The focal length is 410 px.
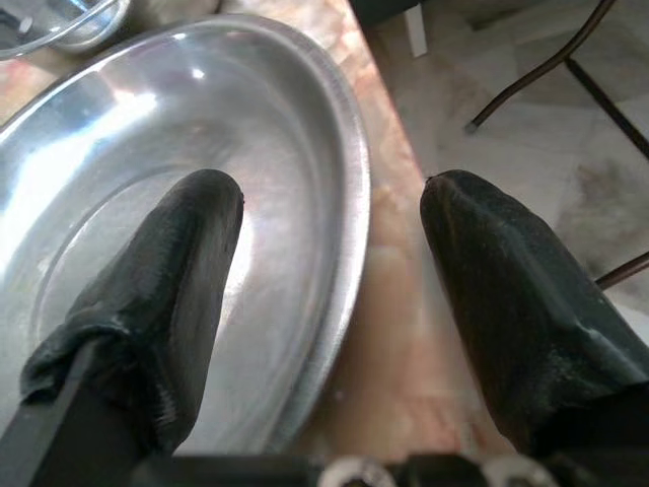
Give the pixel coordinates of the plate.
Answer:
(153, 203)

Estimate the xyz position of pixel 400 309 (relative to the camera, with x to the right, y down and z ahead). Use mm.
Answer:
(21, 18, 103)

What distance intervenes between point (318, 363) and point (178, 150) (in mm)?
124

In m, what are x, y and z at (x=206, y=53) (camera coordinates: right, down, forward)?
(-0.046, -0.076, 0.167)

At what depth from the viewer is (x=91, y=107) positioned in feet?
0.598

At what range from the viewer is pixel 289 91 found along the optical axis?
0.141 metres

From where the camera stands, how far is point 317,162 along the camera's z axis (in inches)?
5.03

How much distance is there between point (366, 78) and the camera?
0.149 meters

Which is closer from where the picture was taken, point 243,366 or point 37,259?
point 243,366

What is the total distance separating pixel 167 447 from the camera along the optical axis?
6.2 centimetres

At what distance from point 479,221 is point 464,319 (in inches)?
0.84

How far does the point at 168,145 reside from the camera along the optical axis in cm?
17.5

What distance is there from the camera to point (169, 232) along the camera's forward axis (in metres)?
0.065

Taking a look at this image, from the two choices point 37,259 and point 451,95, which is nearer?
point 37,259

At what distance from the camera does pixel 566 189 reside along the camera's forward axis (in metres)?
0.825

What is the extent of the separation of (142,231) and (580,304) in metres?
0.066

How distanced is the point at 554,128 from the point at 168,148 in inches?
36.51

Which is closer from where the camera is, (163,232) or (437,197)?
(163,232)
